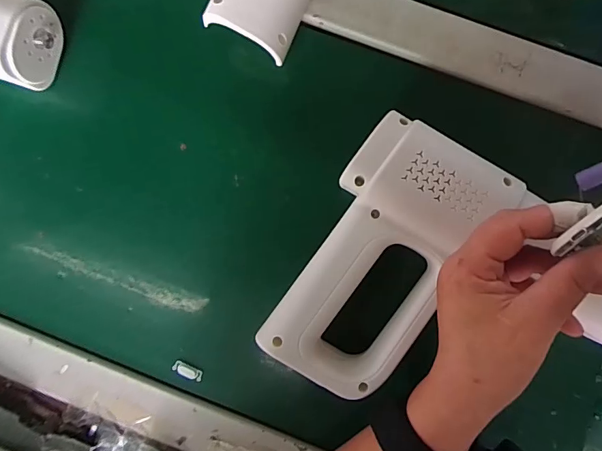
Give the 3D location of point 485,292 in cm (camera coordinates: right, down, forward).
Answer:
(9.6, 3.5, 20.9)

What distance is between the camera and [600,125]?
29.4 cm

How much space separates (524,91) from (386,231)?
15.7 centimetres

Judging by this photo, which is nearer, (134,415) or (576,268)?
(576,268)

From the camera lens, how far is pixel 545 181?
0.324 meters

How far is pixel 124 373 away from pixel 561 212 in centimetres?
33.4

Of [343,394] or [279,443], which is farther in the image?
[279,443]

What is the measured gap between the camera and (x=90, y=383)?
348 mm

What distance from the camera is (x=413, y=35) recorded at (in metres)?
0.311

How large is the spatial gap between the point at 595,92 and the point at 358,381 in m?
0.275

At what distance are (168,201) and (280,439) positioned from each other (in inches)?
8.64

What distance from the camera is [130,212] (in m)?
0.369

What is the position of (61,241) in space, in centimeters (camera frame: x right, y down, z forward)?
(-18.8, 1.3, 34.6)

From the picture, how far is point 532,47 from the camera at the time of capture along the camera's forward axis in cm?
30.0

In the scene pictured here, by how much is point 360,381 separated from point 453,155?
15.6 centimetres

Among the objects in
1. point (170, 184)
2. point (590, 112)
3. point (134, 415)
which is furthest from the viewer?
point (170, 184)

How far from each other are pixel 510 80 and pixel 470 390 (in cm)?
22.8

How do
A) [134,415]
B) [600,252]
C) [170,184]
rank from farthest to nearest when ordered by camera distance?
1. [170,184]
2. [134,415]
3. [600,252]

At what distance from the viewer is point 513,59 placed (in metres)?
0.302

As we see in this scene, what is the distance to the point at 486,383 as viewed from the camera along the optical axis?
20.7 centimetres

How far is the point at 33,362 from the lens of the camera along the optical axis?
1.143 ft

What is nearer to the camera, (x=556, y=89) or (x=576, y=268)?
(x=576, y=268)

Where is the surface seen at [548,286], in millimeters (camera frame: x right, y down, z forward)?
(125, 31, 201)
